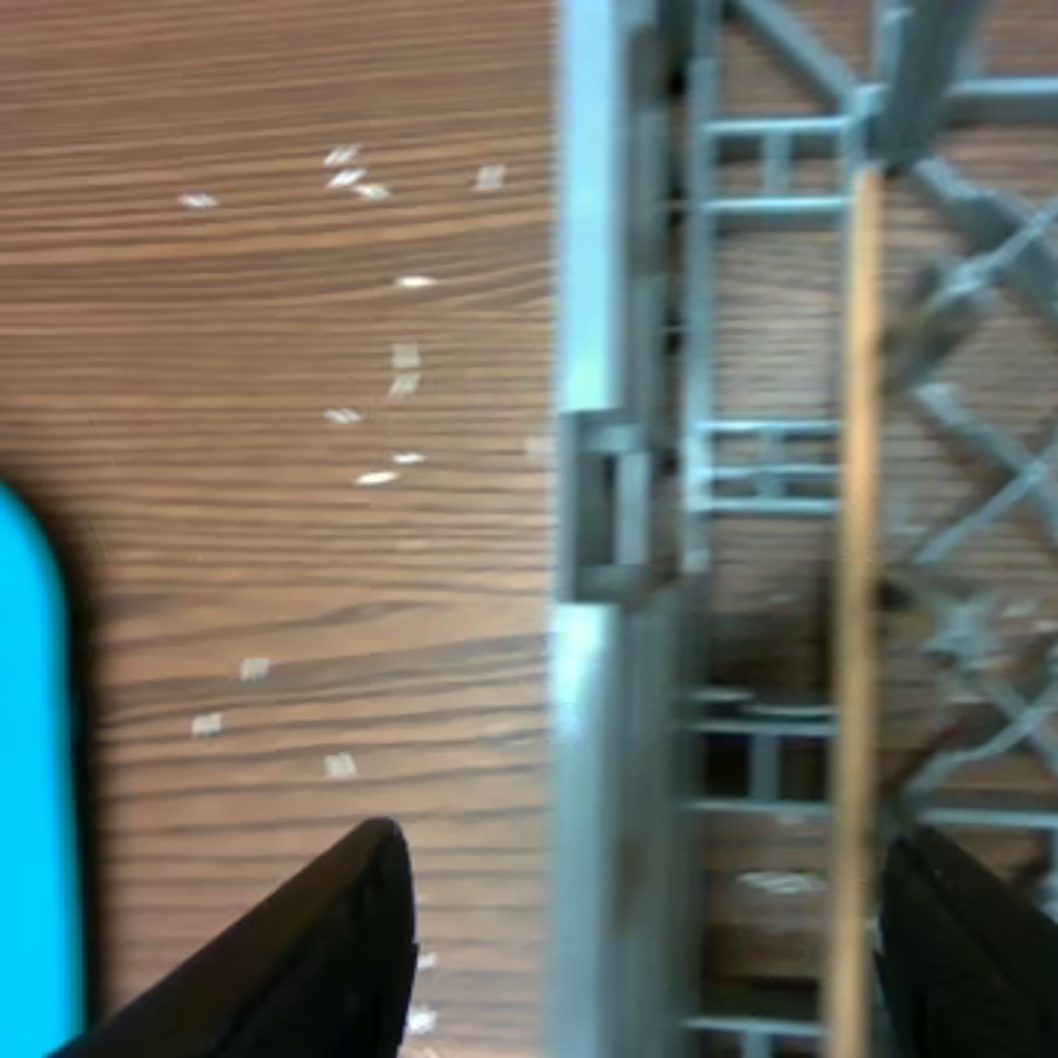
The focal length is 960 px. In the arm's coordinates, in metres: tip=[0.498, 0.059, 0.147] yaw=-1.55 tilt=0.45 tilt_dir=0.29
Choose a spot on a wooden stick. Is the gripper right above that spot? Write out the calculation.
Wooden stick: pixel (850, 871)
Where the gripper would land: (718, 669)
Gap right in the picture: about 0.030 m
Gap up in the picture: about -0.040 m
Picture right, in the arm's axes = (cos(yaw), sin(yaw)) = (cos(-1.55), sin(-1.55)) = (0.021, -1.000)
Picture up, in the arm's axes = (-sin(yaw), cos(yaw)) = (1.000, 0.021)
Move = gap right * picture right + gap up * picture up = 0.030 * (0.021, -1.000) + (-0.040) * (1.000, 0.021) = (-0.039, -0.031) m
Goal = tip + move = (0.498, 0.059) + (-0.039, -0.031) = (0.459, 0.028) m
Distance to move = sqrt((-0.039)^2 + (-0.031)^2) = 0.050 m
Lined up (within 0.02 m)? 0.050 >= 0.02, so no
